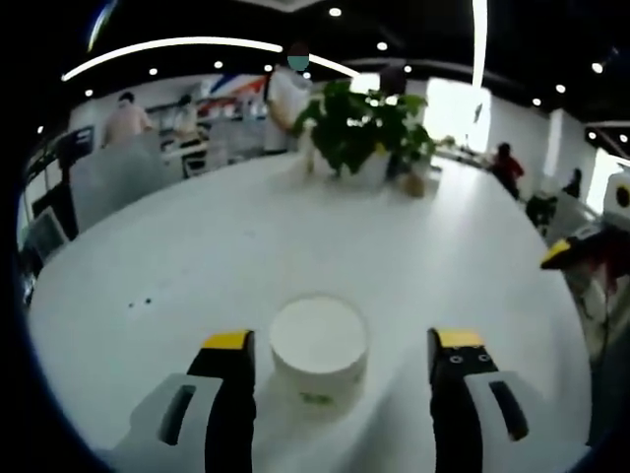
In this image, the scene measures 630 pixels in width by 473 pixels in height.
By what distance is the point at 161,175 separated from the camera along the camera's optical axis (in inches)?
62.57

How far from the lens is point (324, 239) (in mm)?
327

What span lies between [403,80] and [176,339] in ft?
6.77

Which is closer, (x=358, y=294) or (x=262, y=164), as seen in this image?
(x=358, y=294)

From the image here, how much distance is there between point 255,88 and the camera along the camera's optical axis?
391.7 cm

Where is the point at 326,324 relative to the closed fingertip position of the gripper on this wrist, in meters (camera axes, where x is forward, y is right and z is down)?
(-0.021, -0.002, -0.008)

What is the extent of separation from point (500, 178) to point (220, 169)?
3.18m

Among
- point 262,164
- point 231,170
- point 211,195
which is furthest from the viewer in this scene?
point 262,164

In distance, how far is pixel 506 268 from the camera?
0.913 ft

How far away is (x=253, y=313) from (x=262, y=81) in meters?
5.91

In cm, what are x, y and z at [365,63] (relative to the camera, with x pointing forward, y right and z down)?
(361.9, 72.3, -426.1)

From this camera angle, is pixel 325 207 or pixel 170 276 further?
pixel 325 207

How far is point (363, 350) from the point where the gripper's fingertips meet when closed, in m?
0.04

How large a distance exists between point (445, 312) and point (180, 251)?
1.284 feet

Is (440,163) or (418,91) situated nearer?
(440,163)

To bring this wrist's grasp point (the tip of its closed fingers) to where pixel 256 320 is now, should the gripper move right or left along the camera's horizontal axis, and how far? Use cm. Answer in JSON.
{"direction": "left", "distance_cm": 7.7}

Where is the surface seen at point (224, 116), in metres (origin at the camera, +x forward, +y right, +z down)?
(3.639, -2.503, -2.835)

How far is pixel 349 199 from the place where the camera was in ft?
1.59

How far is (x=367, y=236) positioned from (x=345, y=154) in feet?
0.79

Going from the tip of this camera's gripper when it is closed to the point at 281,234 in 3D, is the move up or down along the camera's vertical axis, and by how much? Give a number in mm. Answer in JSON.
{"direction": "up", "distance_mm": 64}

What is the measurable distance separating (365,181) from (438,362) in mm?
528

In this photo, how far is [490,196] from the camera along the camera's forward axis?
0.68 meters

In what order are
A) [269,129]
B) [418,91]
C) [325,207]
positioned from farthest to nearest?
[418,91] > [269,129] > [325,207]

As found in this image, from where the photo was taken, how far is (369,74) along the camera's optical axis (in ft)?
13.21

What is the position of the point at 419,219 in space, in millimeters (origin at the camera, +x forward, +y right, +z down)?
(417, 178, -48)

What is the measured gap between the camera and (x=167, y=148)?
113.55 inches

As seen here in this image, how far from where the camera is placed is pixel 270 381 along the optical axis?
0.14 metres
